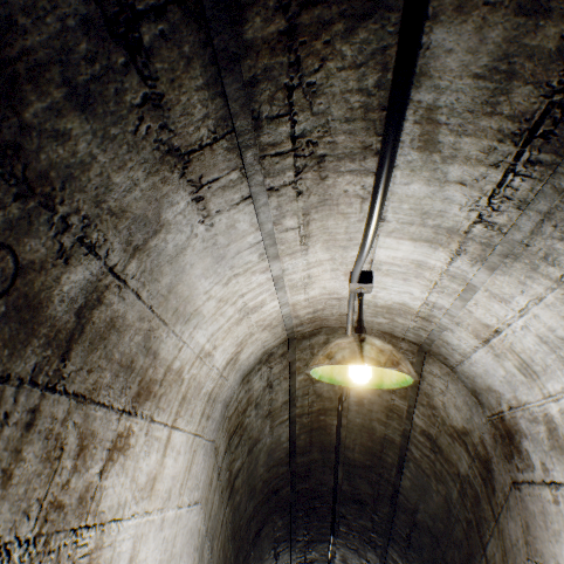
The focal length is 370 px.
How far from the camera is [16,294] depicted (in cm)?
74

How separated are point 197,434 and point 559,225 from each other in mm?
1818

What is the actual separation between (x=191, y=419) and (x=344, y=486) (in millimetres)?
2120

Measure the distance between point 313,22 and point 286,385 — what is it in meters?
2.36

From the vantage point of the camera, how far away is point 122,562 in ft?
4.38

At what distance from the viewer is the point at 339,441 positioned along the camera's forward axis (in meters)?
3.04

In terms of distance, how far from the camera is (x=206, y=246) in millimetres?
1277

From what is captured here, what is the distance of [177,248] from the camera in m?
1.17

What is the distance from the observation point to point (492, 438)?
2254 millimetres

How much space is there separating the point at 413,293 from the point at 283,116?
126cm

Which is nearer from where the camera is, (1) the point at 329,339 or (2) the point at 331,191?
(2) the point at 331,191

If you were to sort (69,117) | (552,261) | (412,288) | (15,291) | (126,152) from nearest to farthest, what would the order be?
1. (69,117)
2. (15,291)
3. (126,152)
4. (552,261)
5. (412,288)

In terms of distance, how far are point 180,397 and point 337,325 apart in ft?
4.06

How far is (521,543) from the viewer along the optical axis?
6.67 ft

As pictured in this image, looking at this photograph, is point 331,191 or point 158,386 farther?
point 158,386

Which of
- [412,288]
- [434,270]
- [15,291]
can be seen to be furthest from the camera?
[412,288]

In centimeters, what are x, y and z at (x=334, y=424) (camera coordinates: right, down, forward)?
(40, 112, 303)

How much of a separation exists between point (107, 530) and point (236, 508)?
192 centimetres

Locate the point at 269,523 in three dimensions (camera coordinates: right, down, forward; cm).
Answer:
(-12, 216, 342)

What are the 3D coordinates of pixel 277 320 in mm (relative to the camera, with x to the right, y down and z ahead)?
(-31, 218, 2189)

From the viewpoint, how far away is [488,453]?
2302 millimetres

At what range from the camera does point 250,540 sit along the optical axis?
328 centimetres

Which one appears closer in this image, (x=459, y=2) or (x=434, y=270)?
(x=459, y=2)
